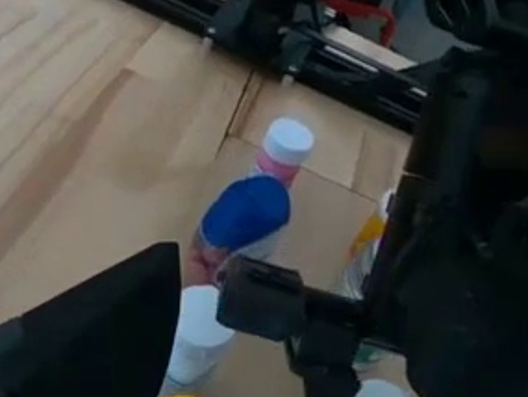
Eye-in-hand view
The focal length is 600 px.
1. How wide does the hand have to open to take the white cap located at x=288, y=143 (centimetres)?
About 3.7 centimetres
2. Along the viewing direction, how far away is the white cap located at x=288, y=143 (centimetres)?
About 47.9 centimetres
